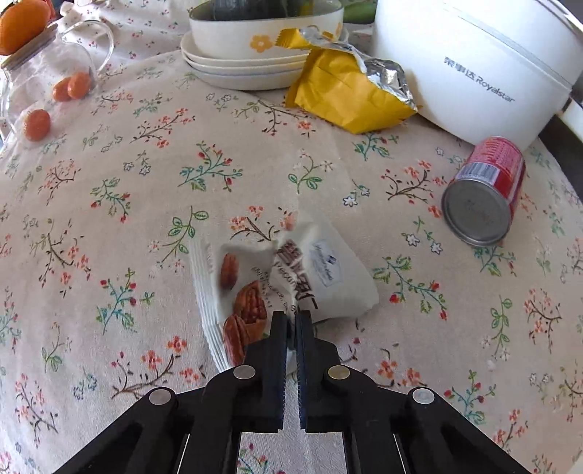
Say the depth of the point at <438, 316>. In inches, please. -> 5.7 inches
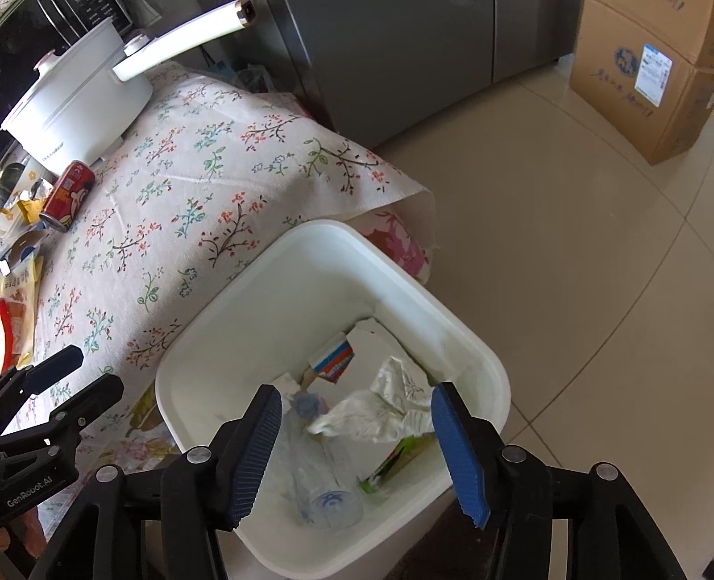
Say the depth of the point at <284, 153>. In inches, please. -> 8.9 inches
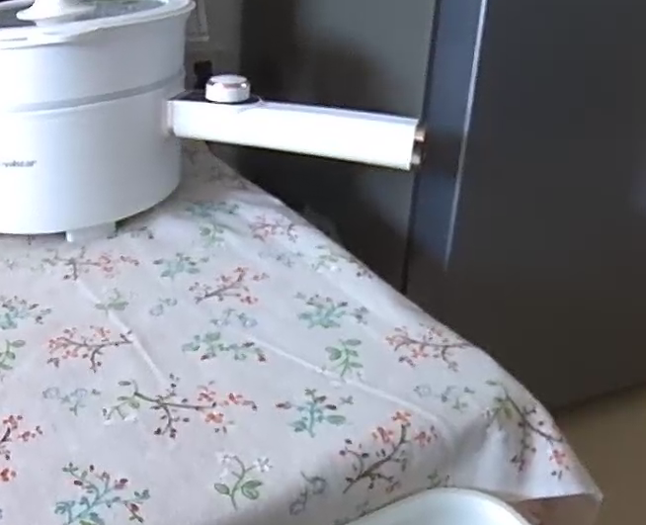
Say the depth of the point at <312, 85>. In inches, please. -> 33.3 inches
